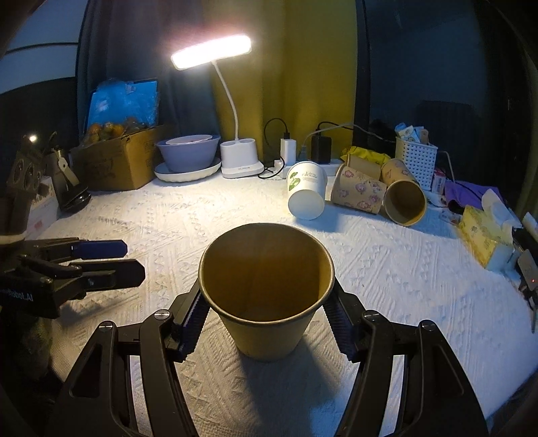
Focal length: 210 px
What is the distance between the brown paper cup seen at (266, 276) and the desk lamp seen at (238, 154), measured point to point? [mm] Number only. 408
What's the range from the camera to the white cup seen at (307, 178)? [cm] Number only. 30
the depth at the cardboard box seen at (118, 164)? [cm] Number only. 37
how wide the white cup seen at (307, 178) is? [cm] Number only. 6
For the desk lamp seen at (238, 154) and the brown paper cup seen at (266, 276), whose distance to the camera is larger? desk lamp
